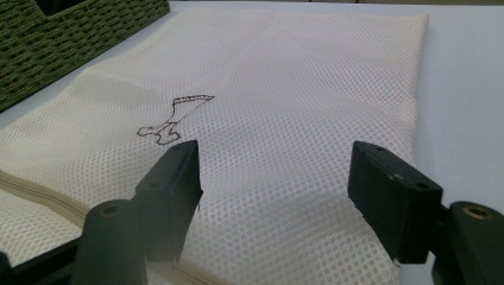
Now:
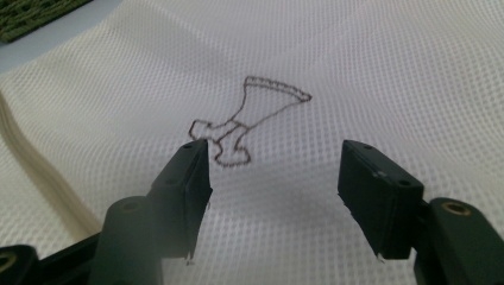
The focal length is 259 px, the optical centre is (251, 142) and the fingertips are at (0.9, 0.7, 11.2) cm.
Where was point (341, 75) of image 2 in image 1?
[236, 85]
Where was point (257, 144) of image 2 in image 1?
[182, 128]
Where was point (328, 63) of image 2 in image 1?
[227, 81]
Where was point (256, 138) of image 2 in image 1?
[181, 126]
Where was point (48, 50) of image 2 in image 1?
[17, 119]
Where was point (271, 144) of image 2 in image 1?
[192, 126]
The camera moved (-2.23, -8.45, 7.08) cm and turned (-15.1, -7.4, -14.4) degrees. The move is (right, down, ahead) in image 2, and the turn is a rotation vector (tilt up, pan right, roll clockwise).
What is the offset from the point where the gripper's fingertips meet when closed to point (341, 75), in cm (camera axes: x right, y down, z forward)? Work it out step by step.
Same point in image 1: (236, 85)
Lens distortion: small
With the camera's turn undone = (236, 85) rotated by (15.1, 7.4, 14.4) degrees = (295, 10)
Shift in y = 10 - 75 = -65 px
Pixels from centre = 10 - 142 = -132 px
Depth = (focal length * move down - pixels from centre * move ahead) / shift = (259 * (-8.45) - (-132) * 7.08) / (-65) = (-2188.55 - (-934.56)) / (-65) = -1253.99 / (-65) = 19.3 cm
Right of the camera = (x - centre x) * depth / focal length = (341 - 251) * 19.3 / 259 = 6.7 cm
Down from the camera = (y - centre y) * depth / focal length = (75 - 142) * 19.3 / 259 = -5.0 cm
From the fingertips = (right, down, depth) - fingertips = (6.7, -5.0, 19.3) - (0.9, 0.7, 11.2) = (5.8, -5.7, 8.1) cm
Would the fingertips close on that exact spot? no
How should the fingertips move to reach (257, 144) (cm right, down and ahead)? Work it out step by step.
Same point in image 1: (182, 128)
Lens distortion: small
With the camera's turn undone = (182, 128) rotated by (15.1, 7.4, 14.4) degrees = (228, 45)
Shift in y = 45 - 144 = -99 px
Pixels from centre = 45 - 142 = -97 px
Depth = (focal length * move down - pixels from centre * move ahead) / shift = (259 * (-8.45) - (-97) * 7.08) / (-99) = (-2188.55 - (-686.76)) / (-99) = -1501.79 / (-99) = 15.2 cm
Right of the camera = (x - centre x) * depth / focal length = (257 - 251) * 15.2 / 259 = 0.4 cm
Down from the camera = (y - centre y) * depth / focal length = (144 - 142) * 15.2 / 259 = 0.1 cm
From the fingertips = (right, down, depth) - fingertips = (0.4, 0.1, 15.2) - (0.9, 0.7, 11.2) = (-0.5, -0.6, 4.0) cm
Would the fingertips close on that exact spot? no
